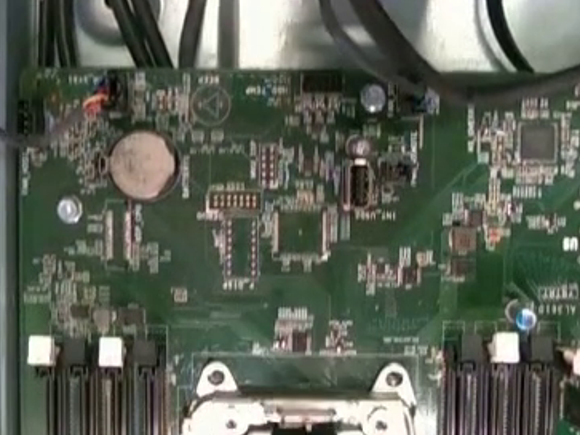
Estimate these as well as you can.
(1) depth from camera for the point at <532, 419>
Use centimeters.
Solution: Estimated at 20.1 centimeters.
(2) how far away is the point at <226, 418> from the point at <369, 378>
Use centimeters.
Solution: About 4.7 centimeters.
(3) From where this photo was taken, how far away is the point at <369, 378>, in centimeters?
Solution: Looks like 20.3 centimeters.
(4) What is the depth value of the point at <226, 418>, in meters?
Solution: About 0.196 meters.
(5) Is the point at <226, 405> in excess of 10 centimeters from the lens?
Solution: Yep
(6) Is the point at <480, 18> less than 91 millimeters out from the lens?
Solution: Nope
